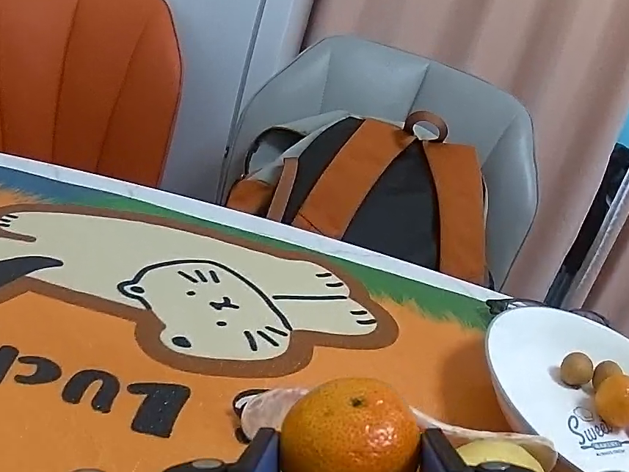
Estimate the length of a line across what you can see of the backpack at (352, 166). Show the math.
Actual span ≈ 34.3 cm
Edge pixels: (257, 137), (485, 208)
Apparent span = sqrt((485 - 257)^2 + (208 - 137)^2) = 239 px
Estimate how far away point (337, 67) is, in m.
0.81
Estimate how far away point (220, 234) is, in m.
0.45
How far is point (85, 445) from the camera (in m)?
0.24
